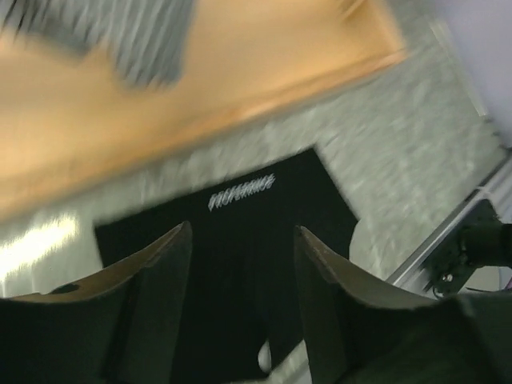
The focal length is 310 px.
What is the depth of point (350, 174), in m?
0.428
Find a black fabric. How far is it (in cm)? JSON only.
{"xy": [241, 304], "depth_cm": 33.4}
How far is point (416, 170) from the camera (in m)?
0.485
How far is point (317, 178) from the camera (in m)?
0.403
